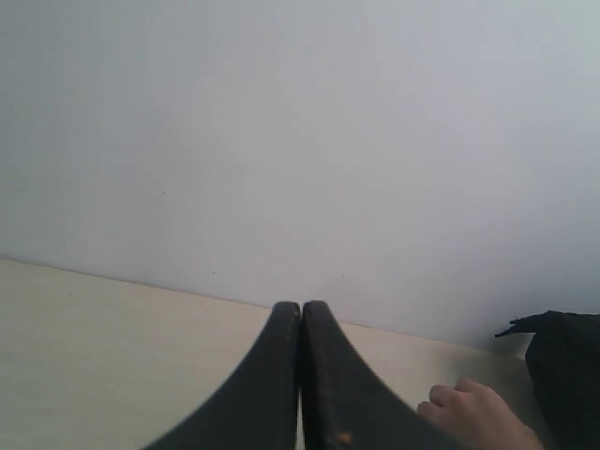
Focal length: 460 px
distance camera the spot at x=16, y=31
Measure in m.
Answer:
0.617 m.
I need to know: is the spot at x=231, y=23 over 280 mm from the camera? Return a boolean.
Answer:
True
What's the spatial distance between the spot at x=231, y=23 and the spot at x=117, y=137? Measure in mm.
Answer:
228 mm.
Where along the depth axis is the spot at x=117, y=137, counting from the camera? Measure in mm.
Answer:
665 mm.
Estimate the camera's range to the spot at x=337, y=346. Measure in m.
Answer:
0.092 m.
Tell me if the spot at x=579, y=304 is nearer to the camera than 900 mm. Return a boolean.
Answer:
True
